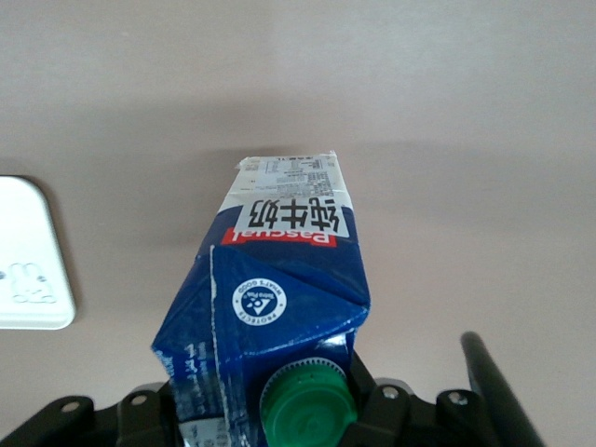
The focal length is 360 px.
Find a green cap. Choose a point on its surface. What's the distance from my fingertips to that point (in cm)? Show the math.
Where the fingertips would meet: pixel (276, 356), depth ≈ 16.4 cm
Green cap: pixel (307, 404), depth ≈ 10.8 cm
Ahead = object depth − fingertip depth = 10.8 − 16.4 = -5.6 cm
Right of the fingertips ≈ 1.3 cm
Down from the fingertips ≈ -0.6 cm
Straight-line distance = √(ahead² + right² + down²) = √((-5.6)² + 1.3² + (-0.6)²) = 5.8 cm
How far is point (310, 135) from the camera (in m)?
0.40
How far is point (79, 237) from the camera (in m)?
0.46
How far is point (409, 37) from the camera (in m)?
0.36
